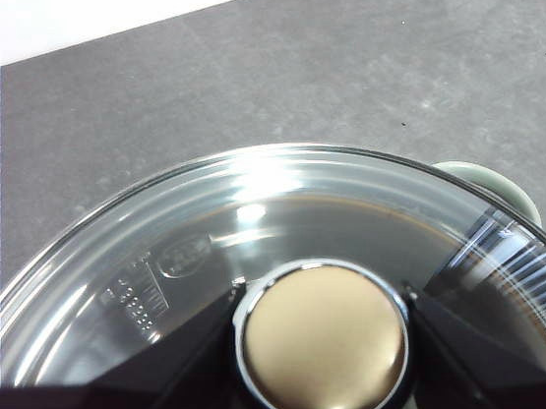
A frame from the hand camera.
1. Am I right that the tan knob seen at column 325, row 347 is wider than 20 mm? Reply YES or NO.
YES
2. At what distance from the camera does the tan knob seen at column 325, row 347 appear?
96 mm
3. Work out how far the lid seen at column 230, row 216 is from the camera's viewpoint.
175 mm
